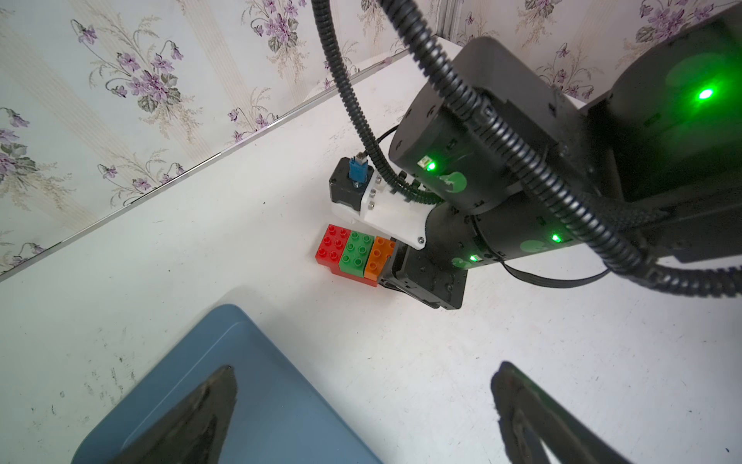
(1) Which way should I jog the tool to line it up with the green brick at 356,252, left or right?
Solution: left
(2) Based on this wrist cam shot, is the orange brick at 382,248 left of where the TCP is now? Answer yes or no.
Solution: No
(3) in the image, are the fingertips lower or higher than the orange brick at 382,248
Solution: Lower
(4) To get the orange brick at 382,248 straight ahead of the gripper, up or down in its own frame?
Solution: down
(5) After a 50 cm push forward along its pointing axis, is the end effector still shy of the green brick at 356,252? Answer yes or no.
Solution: No
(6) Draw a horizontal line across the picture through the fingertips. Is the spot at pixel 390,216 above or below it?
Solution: Above
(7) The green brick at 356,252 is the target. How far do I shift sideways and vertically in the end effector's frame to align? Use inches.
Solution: left by 0.5, down by 3.3
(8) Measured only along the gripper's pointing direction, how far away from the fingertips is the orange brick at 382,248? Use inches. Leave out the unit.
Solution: 8.4
